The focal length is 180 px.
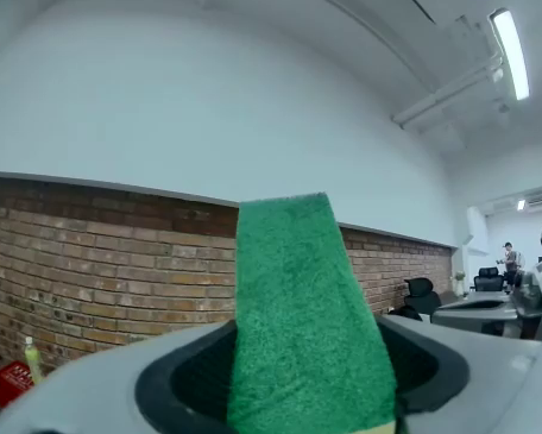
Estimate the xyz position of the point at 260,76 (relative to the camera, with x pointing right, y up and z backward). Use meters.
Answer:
(-0.091, 0.895, -1.017)

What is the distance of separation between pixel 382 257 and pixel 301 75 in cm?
156.4

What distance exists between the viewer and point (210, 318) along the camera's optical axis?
0.755m

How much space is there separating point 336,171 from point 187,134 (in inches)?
33.47

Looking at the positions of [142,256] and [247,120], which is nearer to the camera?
[142,256]

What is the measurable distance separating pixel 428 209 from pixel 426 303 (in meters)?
1.076

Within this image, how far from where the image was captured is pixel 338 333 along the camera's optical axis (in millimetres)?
64

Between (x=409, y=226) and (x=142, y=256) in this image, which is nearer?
(x=142, y=256)

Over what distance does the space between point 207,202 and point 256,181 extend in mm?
242

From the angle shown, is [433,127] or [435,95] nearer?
[435,95]

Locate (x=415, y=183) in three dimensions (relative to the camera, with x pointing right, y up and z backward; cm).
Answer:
(148.4, 38.6, -151.2)

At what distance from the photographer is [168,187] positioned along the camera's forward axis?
0.699 m

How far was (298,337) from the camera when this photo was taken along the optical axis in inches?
2.61

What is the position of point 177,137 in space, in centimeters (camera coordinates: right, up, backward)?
(-42.1, 35.7, -75.5)

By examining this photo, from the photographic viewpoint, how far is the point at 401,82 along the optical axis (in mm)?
1437

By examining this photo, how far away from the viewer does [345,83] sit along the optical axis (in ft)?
4.568

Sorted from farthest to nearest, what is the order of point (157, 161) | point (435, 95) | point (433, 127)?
1. point (433, 127)
2. point (435, 95)
3. point (157, 161)

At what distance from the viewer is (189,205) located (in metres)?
0.848

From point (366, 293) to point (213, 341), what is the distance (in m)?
1.375

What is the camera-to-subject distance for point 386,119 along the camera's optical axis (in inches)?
61.54

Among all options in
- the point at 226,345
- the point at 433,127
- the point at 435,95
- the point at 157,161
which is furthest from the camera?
the point at 433,127

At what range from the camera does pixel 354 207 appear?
1.062 m

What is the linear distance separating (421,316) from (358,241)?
0.664 meters
